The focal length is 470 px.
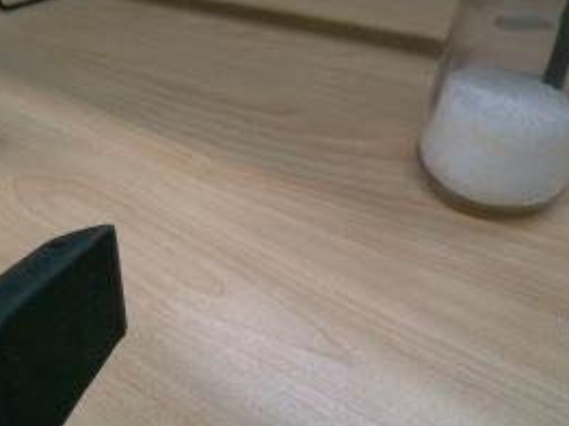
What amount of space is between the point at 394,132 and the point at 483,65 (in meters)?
0.075

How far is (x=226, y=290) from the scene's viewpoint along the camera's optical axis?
15.9 cm

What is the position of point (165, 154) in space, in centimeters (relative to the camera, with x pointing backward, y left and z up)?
(-22.1, 5.5, 2.7)

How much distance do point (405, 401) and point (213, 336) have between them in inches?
2.33

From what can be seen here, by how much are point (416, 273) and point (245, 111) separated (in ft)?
0.441

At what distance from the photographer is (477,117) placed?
16.6cm

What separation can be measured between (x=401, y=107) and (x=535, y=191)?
0.098 m

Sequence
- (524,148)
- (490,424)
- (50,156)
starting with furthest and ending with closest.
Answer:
(50,156)
(524,148)
(490,424)

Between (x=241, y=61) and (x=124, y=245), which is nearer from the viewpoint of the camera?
(x=124, y=245)

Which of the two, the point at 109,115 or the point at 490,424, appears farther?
the point at 109,115

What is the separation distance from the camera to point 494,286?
6.20 inches

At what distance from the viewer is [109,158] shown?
220 mm

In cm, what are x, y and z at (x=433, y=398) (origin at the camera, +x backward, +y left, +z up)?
(-12.8, -4.1, -5.1)

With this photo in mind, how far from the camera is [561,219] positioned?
0.182m

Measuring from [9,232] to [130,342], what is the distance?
0.255 feet

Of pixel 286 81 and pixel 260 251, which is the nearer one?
pixel 260 251

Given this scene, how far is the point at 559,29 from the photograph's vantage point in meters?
0.146

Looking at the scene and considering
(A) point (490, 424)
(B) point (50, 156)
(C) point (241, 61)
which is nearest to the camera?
(A) point (490, 424)

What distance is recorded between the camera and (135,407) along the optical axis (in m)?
0.128

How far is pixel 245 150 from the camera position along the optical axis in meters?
0.223

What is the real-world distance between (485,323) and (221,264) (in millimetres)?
90

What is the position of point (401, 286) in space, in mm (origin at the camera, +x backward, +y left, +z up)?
(-158, -40, -25)

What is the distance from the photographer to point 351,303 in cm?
15.4
